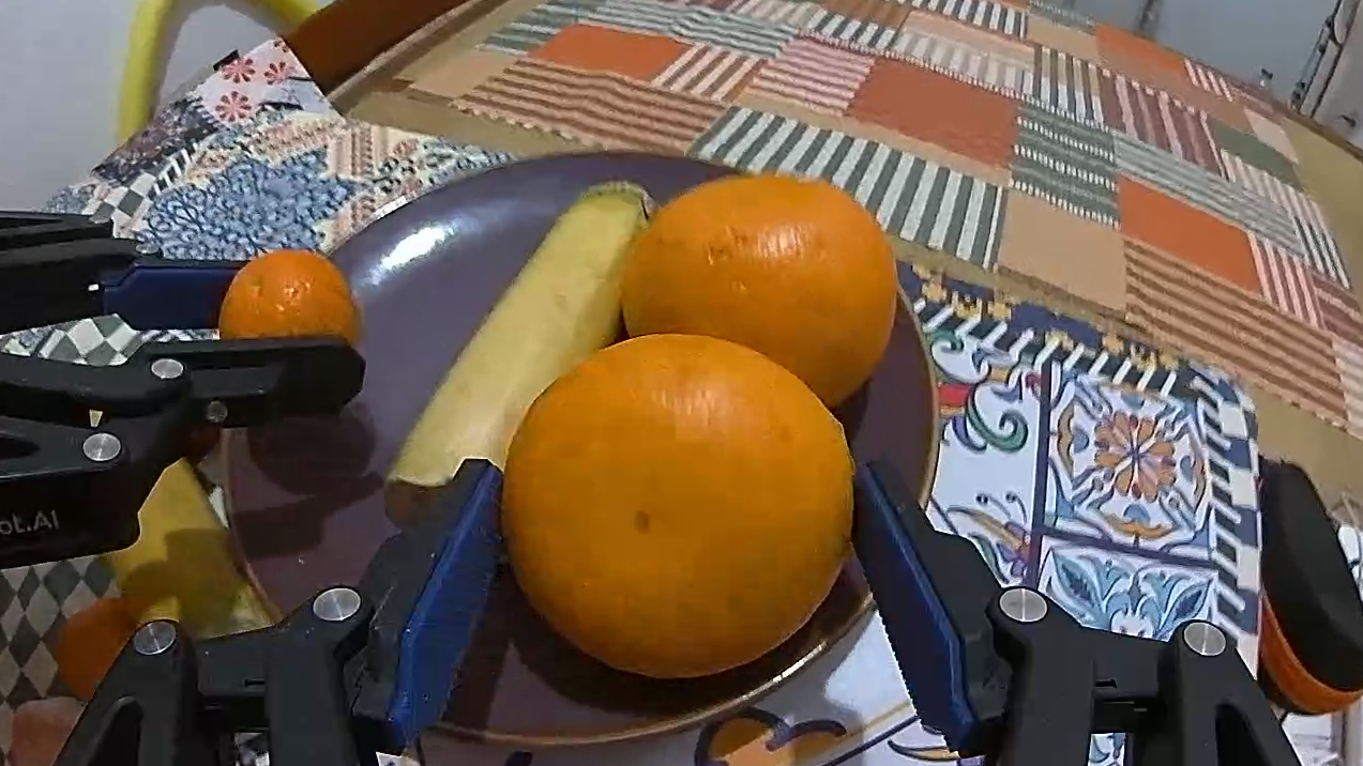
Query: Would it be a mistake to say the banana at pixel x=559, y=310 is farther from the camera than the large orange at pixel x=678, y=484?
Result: no
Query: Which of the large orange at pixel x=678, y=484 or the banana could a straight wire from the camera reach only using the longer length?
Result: the banana
